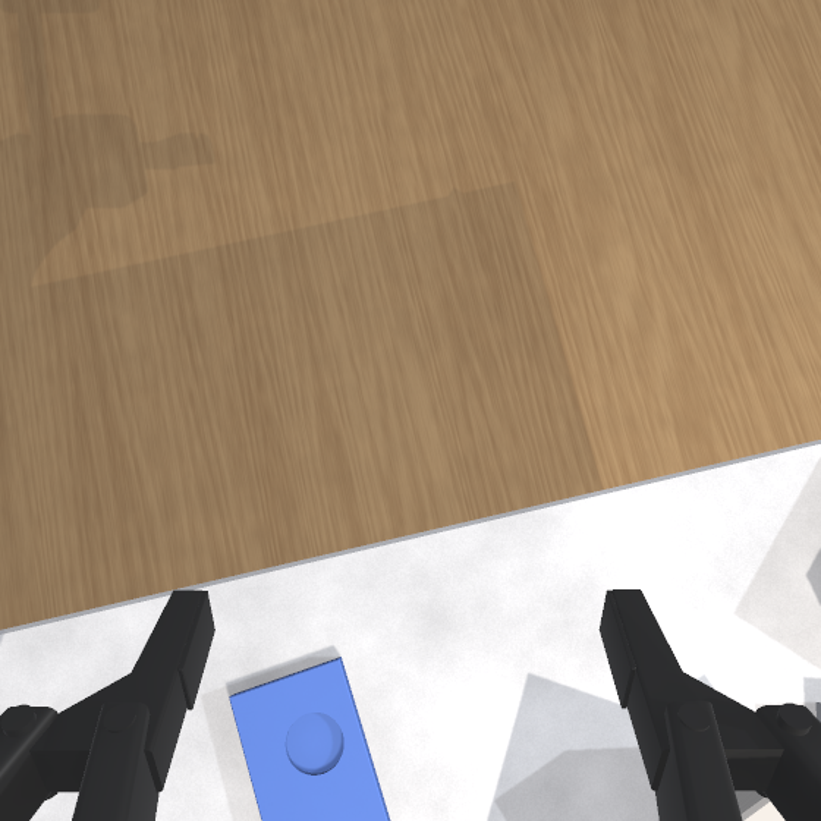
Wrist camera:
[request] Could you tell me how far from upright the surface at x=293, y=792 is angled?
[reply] 90 deg
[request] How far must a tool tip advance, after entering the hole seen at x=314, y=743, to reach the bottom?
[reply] 3 mm
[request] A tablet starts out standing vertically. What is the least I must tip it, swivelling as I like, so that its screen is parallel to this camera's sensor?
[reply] 77 deg
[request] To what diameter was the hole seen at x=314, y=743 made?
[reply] 23 mm
